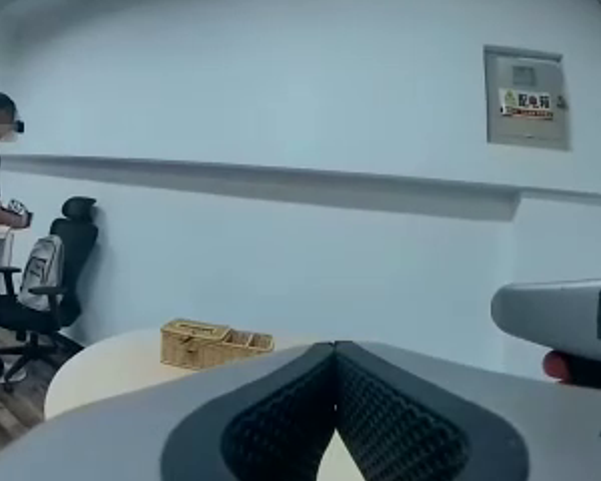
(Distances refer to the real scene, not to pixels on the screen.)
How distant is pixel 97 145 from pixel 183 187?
0.73 meters

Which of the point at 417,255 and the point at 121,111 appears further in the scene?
the point at 121,111

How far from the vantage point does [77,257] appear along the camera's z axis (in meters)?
1.69

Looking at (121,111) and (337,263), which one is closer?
(337,263)

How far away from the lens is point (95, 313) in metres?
1.88

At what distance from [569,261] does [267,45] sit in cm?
194.1

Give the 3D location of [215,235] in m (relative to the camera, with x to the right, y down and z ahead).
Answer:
(-0.474, -0.023, 1.663)

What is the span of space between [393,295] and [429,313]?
199 mm

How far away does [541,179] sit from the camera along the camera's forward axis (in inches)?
44.56

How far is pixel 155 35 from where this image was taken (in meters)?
1.66

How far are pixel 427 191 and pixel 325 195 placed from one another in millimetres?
516

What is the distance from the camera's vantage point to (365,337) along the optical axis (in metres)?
1.46

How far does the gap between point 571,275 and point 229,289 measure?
1748 millimetres

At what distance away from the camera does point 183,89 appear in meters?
1.59

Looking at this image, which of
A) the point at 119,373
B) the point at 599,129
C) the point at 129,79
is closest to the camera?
the point at 119,373

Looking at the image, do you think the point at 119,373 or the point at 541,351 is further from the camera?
the point at 541,351

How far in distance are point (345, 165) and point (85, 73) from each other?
2.11 metres

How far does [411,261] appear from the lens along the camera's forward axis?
141.5cm

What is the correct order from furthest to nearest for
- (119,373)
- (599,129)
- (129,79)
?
(129,79), (599,129), (119,373)

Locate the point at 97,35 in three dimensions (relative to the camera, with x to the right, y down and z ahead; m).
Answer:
(-1.641, -1.548, 1.813)

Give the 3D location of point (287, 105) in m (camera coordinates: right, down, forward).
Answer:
(-0.073, -0.684, 1.432)

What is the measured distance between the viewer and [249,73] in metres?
1.49

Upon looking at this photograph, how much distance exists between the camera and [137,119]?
5.482 ft
